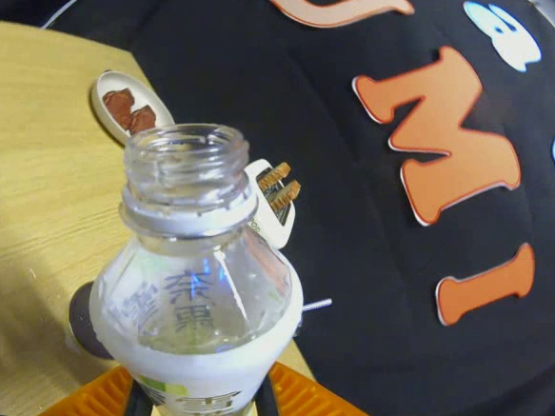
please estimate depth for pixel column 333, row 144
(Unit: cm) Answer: Looks like 64.5 cm.
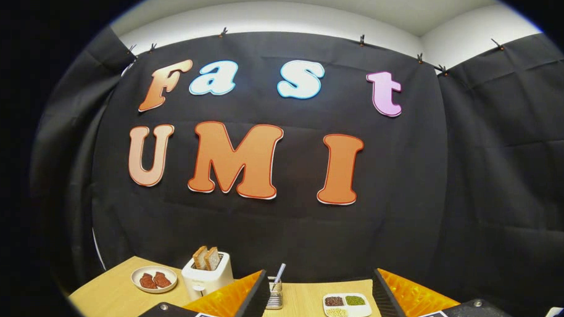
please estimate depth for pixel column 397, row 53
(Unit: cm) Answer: Looks like 89.3 cm.
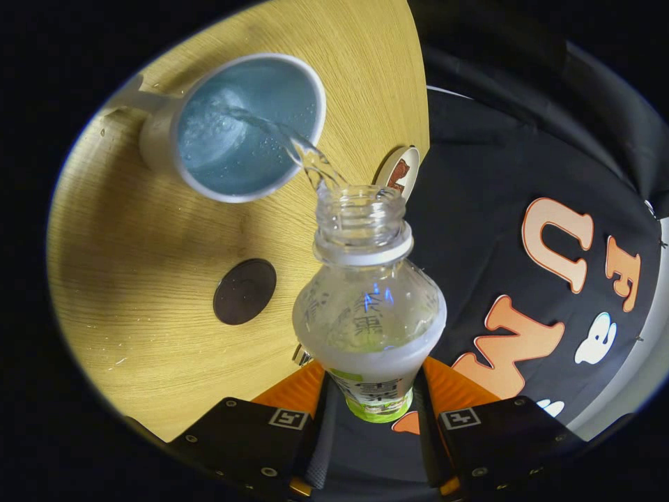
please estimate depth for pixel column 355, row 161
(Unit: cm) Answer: Looks like 36.1 cm.
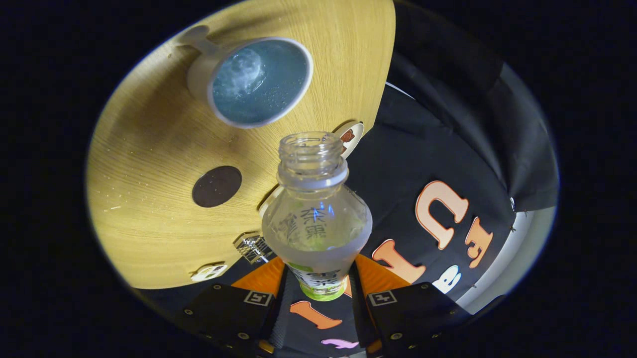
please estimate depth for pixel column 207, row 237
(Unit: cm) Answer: Looks like 32.4 cm.
